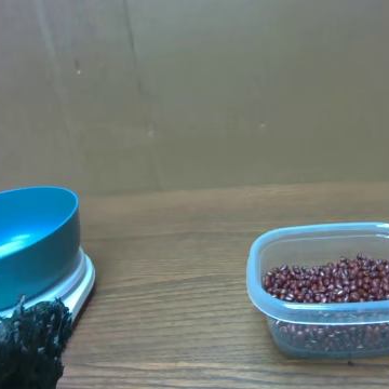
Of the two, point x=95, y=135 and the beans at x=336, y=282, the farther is point x=95, y=135.
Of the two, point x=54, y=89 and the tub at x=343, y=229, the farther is point x=54, y=89.
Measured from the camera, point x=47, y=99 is 62.6 cm away.
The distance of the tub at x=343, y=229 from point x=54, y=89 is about 51.6 cm.
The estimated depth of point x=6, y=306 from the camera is 34.5 cm.
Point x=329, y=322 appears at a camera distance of 24.0 cm.
